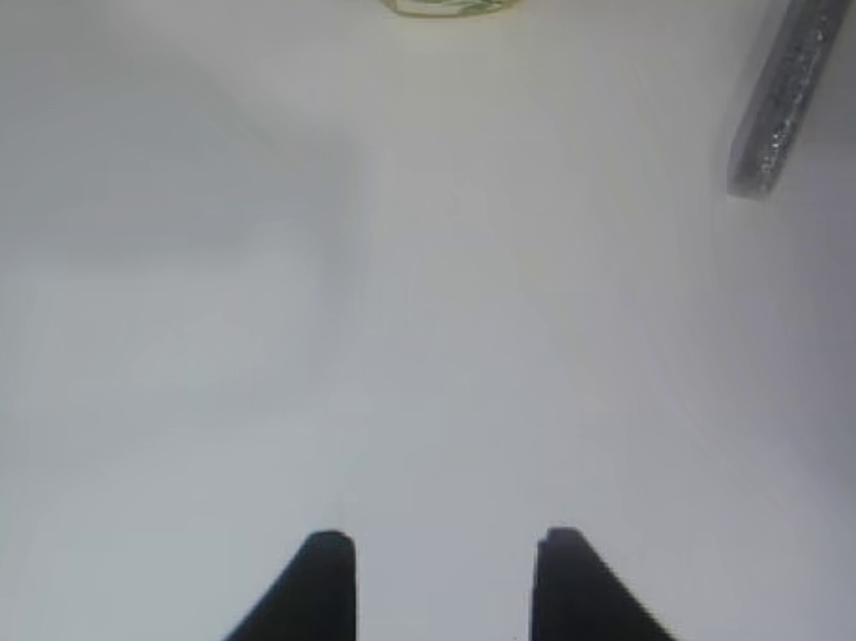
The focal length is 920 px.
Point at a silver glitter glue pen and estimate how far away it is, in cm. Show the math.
Location: (815, 17)
Edge pixels: (774, 50), (823, 70)
Size in pixels = sqrt((823 - 774)**2 + (70 - 50)**2) = 53 px
Real size ~ 1.8 cm
Distance from the camera = focal length * real size / size in pixels = 920 * 1.8 / 53 = 31.2 cm
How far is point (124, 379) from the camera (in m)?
0.346
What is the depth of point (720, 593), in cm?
34.2
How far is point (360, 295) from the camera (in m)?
0.341
